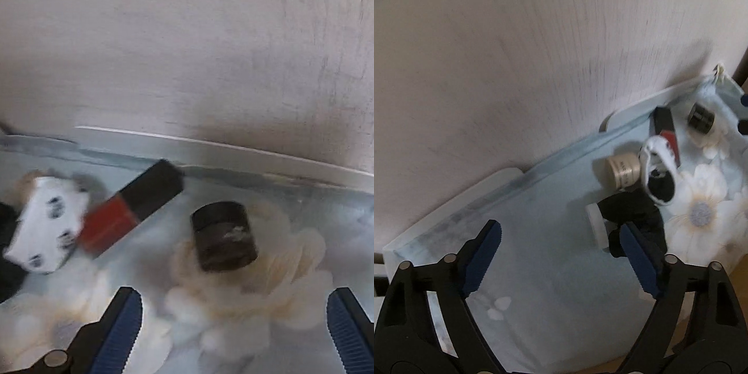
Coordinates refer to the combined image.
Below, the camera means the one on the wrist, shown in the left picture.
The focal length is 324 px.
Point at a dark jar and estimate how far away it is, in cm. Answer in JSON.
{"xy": [224, 237], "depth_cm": 17.6}
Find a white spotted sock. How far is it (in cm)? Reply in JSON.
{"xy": [46, 231], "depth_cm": 18.1}
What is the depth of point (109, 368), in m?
0.08
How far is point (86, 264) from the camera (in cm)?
20.8
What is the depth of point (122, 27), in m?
0.13
